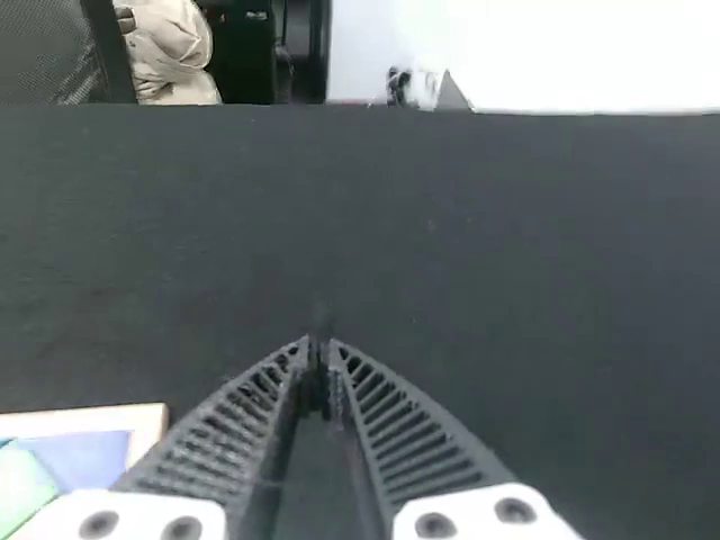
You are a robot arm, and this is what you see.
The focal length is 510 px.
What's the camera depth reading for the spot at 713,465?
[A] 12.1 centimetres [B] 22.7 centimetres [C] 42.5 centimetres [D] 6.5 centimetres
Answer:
[B]
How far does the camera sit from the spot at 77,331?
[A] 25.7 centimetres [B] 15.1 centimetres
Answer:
[A]
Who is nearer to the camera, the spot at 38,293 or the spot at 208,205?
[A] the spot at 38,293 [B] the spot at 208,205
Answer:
[A]
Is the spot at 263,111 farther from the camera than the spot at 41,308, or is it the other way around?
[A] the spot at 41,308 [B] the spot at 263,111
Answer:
[B]
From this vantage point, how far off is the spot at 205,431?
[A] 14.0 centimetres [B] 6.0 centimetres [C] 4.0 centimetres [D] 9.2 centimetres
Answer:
[D]
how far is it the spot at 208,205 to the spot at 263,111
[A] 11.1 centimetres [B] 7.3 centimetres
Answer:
[A]
